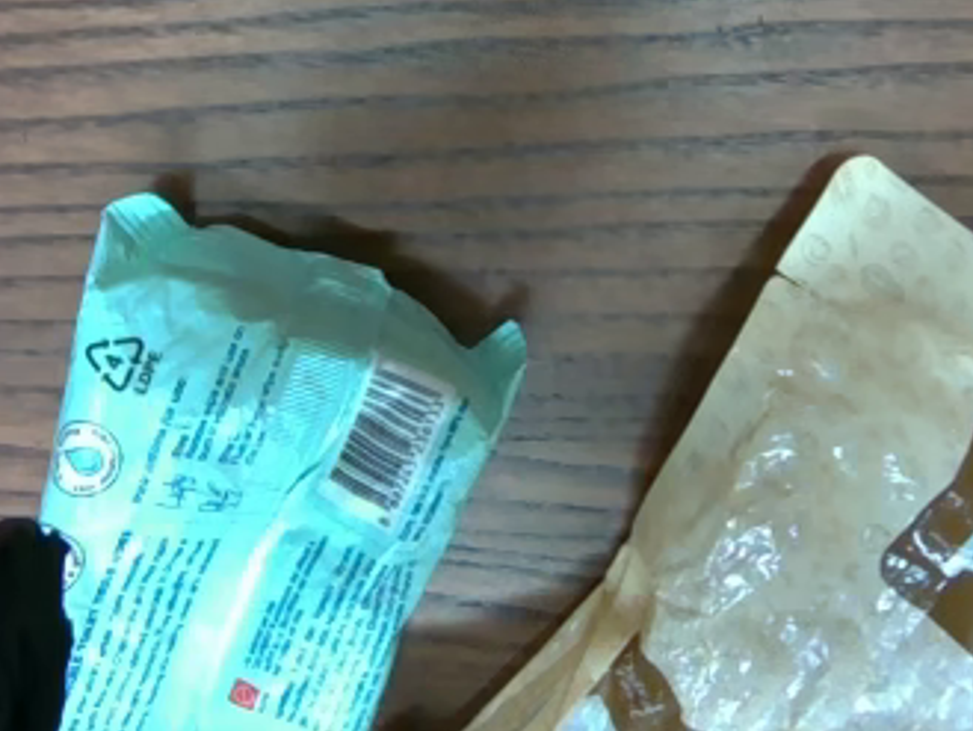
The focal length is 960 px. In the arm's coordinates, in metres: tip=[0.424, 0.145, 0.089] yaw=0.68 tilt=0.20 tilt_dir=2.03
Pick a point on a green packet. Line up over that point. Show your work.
Green packet: pixel (282, 406)
Where the gripper would land: (544, 293)
Gap right in the image ≈ -0.046 m
Gap up in the image ≈ -0.013 m
Image right, in the arm's axes = (cos(yaw), sin(yaw)) = (cos(0.68), sin(0.68)) = (0.778, 0.629)
Image up, in the arm's axes = (-sin(yaw), cos(yaw)) = (-0.629, 0.778)
Move = gap right * image right + gap up * image up = -0.046 * (0.778, 0.629) + (-0.013) * (-0.629, 0.778) = (-0.028, -0.039) m
New position = tip + move = (0.424, 0.145) + (-0.028, -0.039) = (0.396, 0.106) m
Length of the move = sqrt((-0.028)^2 + (-0.039)^2) = 0.048 m
Lined up already (within 0.02 m)? 0.048 >= 0.02, so no
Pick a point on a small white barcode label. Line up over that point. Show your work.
Small white barcode label: pixel (406, 401)
Where the gripper would land: (544, 293)
Gap right in the image ≈ -0.024 m
Gap up in the image ≈ -0.013 m
Image right, in the arm's axes = (cos(yaw), sin(yaw)) = (cos(0.68), sin(0.68)) = (0.778, 0.629)
Image up, in the arm's axes = (-sin(yaw), cos(yaw)) = (-0.629, 0.778)
Move = gap right * image right + gap up * image up = -0.024 * (0.778, 0.629) + (-0.013) * (-0.629, 0.778) = (-0.010, -0.025) m
New position = tip + move = (0.424, 0.145) + (-0.010, -0.025) = (0.414, 0.120) m
Length of the move = sqrt((-0.010)^2 + (-0.025)^2) = 0.027 m
Lined up already (within 0.02 m)? 0.027 >= 0.02, so no
